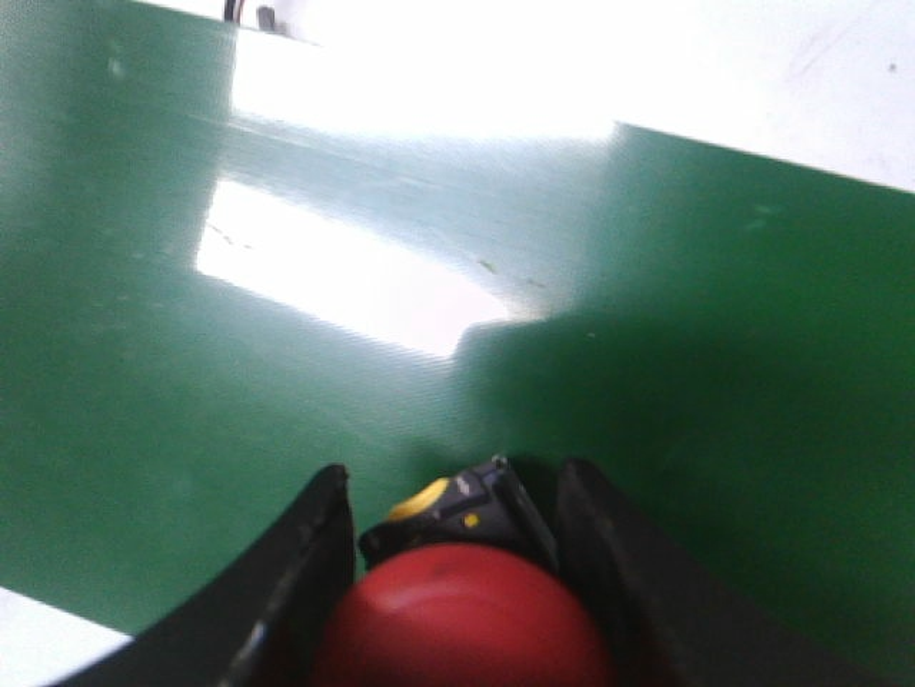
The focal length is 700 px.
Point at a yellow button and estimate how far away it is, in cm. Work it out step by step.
Position in the image: (426, 497)
Endpoints: (389, 520), (448, 484)
Apparent span = √((448 - 389)² + (520 - 484)²) = 69 px
True span ≈ 1.1 cm
Depth = focal length × true span / apparent span = 700 × 1.1 / 69 = 11.2 cm
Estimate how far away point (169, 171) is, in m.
0.17
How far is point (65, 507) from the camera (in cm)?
17.3
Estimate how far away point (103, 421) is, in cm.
17.2
